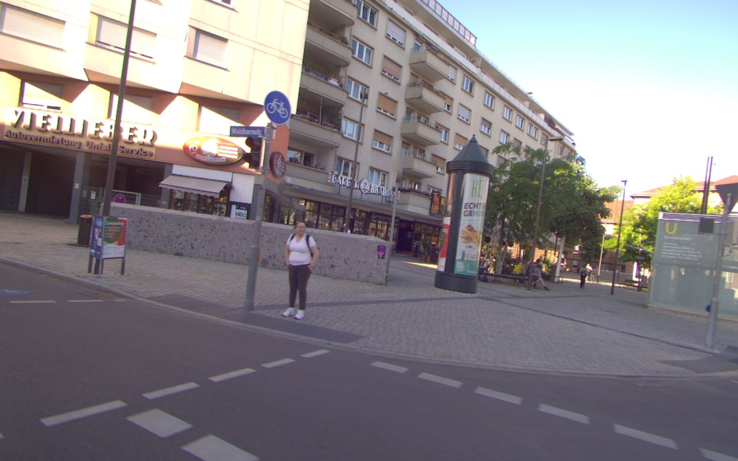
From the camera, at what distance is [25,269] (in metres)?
9.29

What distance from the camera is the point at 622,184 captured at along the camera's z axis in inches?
990

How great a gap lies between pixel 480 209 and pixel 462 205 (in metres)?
0.69

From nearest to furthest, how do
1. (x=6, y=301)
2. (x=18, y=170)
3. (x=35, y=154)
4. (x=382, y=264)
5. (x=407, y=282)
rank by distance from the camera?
(x=6, y=301)
(x=382, y=264)
(x=407, y=282)
(x=35, y=154)
(x=18, y=170)

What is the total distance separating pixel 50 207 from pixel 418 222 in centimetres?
2640

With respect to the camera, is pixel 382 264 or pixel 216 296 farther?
pixel 382 264

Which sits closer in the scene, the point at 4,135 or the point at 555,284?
the point at 4,135

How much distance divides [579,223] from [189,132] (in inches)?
925

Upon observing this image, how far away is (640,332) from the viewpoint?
11917 mm

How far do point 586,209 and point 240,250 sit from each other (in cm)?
2301

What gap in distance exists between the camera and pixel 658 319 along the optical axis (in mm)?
16656

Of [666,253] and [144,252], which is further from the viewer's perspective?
[666,253]

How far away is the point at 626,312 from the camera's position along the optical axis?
59.2 feet

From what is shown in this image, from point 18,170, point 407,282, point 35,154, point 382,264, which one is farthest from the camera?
point 18,170

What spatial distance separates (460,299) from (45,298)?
10919 millimetres

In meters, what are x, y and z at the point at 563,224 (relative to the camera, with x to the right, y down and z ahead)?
(12.59, -0.35, 25.83)

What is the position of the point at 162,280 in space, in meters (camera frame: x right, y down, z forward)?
(-5.07, 1.19, 9.89)

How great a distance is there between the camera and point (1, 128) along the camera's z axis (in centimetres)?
2030

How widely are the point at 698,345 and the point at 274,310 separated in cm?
1151

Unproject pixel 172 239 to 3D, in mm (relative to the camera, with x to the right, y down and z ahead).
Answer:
(-6400, 279, 13101)

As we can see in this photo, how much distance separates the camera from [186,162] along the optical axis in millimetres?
20238

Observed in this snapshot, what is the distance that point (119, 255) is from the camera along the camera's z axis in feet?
29.6

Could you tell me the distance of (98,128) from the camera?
20.3m
